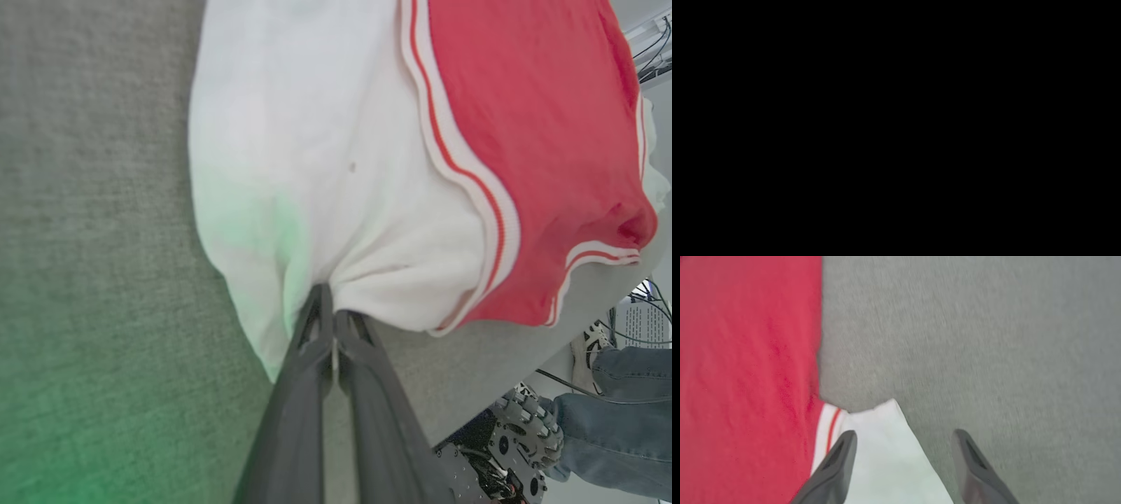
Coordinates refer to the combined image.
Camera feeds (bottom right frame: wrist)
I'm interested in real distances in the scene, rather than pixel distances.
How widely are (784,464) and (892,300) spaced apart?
175 mm

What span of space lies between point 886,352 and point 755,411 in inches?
4.91

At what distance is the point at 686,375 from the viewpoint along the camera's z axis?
0.732ft

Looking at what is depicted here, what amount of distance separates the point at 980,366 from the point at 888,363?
7.8 centimetres

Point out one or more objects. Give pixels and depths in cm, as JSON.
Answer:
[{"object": "garment", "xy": [688, 391], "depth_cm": 21.6}]

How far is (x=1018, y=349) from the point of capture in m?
0.206

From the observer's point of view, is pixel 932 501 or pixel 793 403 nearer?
pixel 932 501

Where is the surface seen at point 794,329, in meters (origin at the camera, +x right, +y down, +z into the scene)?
(-0.101, -0.048, 0.228)

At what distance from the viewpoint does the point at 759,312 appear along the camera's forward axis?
24.1 centimetres

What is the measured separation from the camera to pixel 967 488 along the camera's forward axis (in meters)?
0.082

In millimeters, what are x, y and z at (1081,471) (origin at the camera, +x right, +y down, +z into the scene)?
(137, 69, 172)

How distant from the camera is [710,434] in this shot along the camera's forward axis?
20.1 centimetres

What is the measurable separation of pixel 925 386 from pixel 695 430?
8.19 inches

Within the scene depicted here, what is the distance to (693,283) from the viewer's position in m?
0.274

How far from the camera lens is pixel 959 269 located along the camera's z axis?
0.244m

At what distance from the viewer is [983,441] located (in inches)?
7.18

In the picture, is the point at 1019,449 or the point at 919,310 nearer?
the point at 1019,449

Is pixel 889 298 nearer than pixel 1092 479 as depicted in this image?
No
